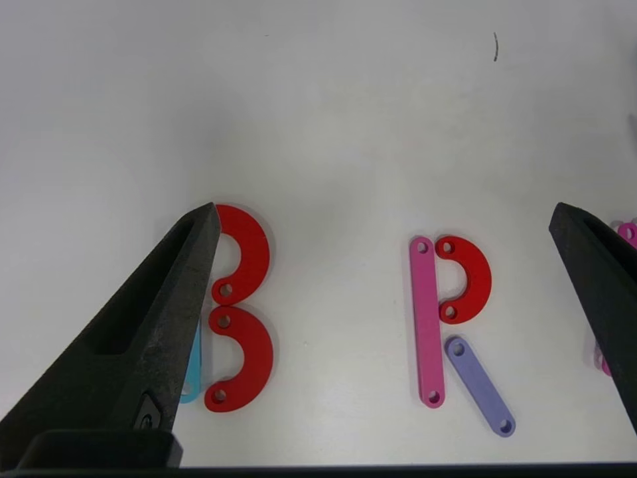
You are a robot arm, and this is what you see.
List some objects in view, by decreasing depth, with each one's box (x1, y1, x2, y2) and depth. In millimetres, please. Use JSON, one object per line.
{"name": "red curved plastic piece", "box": [435, 236, 492, 324], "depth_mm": 337}
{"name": "pink plastic strip", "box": [409, 236, 445, 408], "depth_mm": 336}
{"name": "purple plastic strip", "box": [445, 337, 516, 438], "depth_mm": 333}
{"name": "red curved plastic piece", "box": [212, 204, 270, 305], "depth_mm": 314}
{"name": "red curved plastic piece", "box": [204, 307, 273, 412], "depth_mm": 305}
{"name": "blue plastic strip", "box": [180, 321, 201, 404], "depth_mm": 291}

